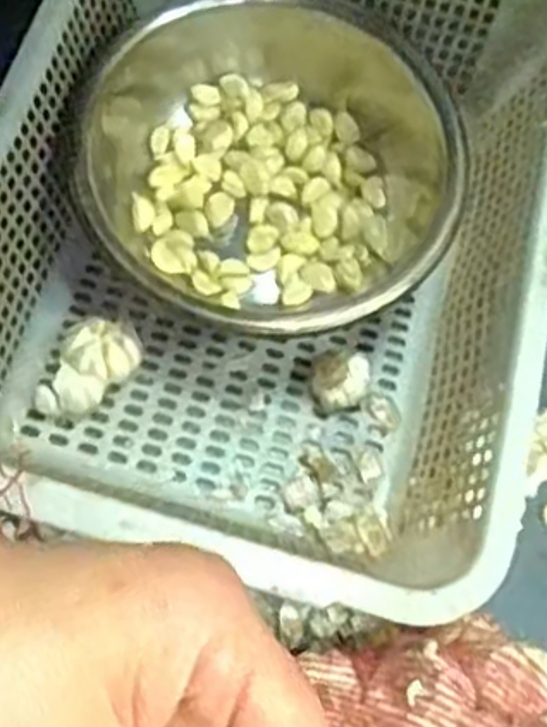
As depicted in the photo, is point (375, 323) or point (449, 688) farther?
point (375, 323)

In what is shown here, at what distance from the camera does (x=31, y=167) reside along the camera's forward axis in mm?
680

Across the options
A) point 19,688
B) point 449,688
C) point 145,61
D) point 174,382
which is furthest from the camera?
point 145,61

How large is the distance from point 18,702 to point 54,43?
0.550m

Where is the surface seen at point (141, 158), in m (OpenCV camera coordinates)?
(-0.104, -0.162, 0.786)

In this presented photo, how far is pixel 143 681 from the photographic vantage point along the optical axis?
0.226m

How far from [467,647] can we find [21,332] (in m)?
0.357

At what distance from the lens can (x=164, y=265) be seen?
2.451ft

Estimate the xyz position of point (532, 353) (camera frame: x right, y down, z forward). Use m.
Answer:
(0.156, -0.007, 0.622)

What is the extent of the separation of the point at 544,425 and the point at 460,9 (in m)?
0.317

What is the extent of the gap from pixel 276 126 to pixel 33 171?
206mm

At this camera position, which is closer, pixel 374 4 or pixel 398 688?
pixel 398 688

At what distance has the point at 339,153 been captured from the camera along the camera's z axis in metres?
0.784

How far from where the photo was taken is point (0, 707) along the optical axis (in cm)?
21.2

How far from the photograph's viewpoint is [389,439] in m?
0.727

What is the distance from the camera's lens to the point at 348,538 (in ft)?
2.291

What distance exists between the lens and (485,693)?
621 mm

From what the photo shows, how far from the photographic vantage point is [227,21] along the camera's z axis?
790 millimetres

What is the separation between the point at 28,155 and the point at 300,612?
0.353 m

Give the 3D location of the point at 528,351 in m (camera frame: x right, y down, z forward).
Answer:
(0.154, -0.008, 0.622)

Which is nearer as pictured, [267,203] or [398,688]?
[398,688]

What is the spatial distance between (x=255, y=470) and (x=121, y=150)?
0.275 meters

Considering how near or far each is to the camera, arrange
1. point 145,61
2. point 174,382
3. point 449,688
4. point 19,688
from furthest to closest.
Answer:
point 145,61 > point 174,382 > point 449,688 > point 19,688
